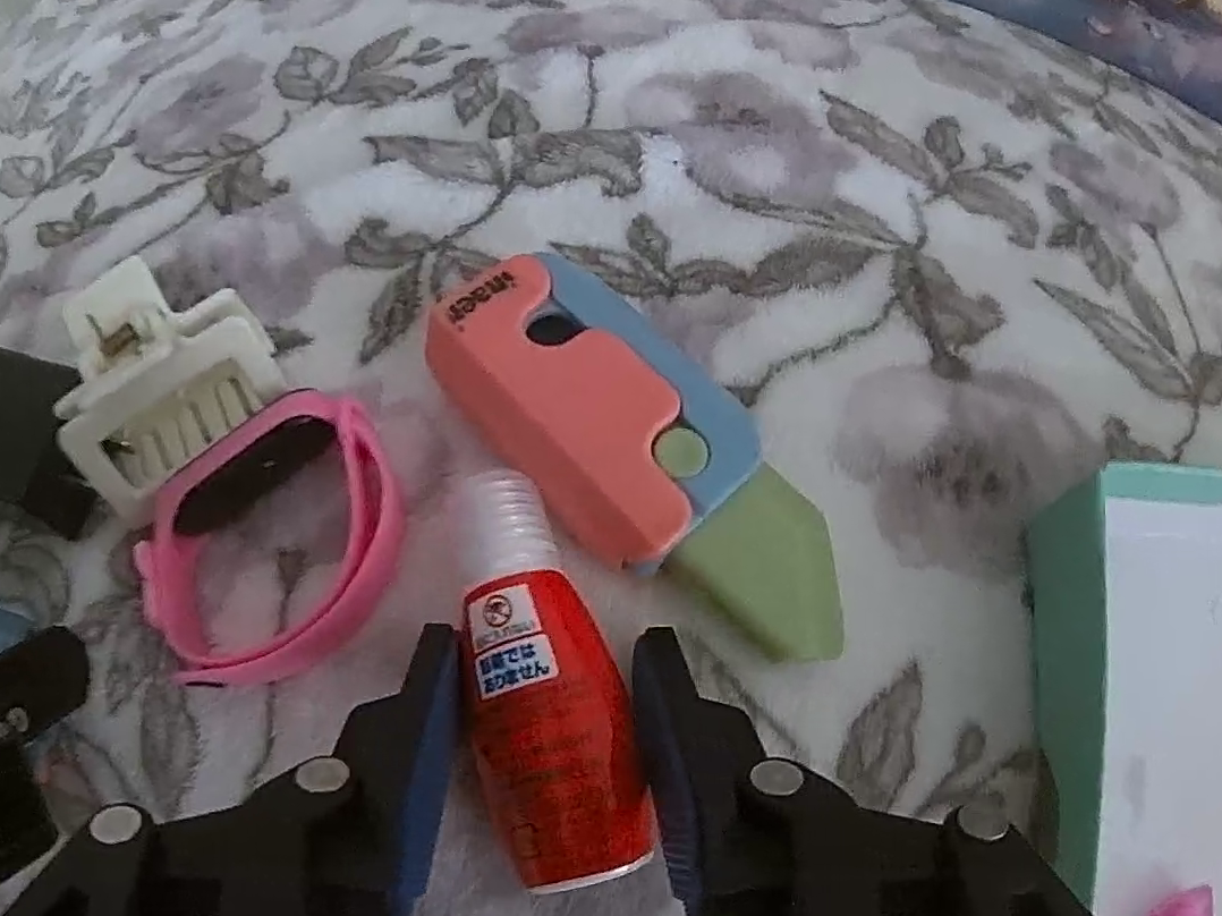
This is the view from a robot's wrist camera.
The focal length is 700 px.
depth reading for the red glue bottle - 103 mm
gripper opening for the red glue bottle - 25 mm
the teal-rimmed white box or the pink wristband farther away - the pink wristband
